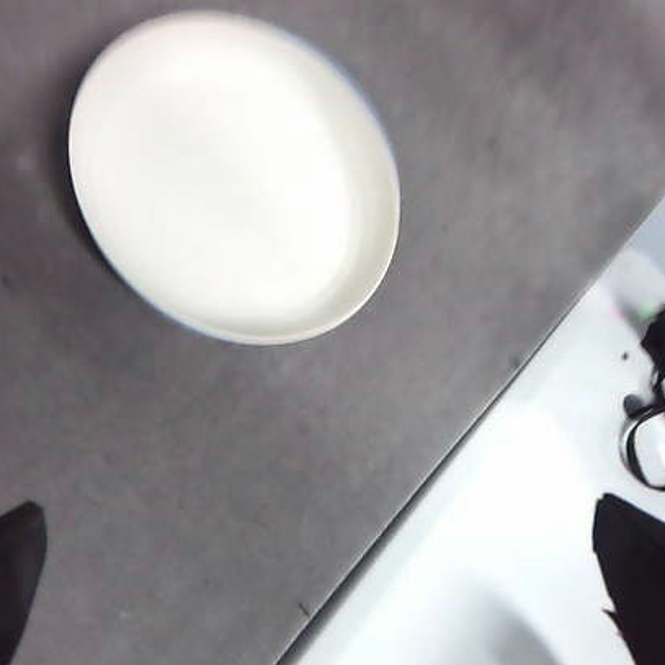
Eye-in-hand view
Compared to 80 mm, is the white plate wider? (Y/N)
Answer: Y.
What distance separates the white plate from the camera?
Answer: Depth: 462 mm.
